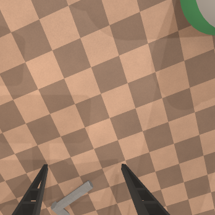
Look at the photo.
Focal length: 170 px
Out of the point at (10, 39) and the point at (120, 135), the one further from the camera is the point at (120, 135).
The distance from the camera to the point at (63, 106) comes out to 14 centimeters.
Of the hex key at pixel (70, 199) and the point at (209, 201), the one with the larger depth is the point at (209, 201).
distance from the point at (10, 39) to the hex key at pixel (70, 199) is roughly 15 centimeters
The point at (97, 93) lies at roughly 14 centimeters from the camera.
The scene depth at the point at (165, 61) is 14 centimeters.
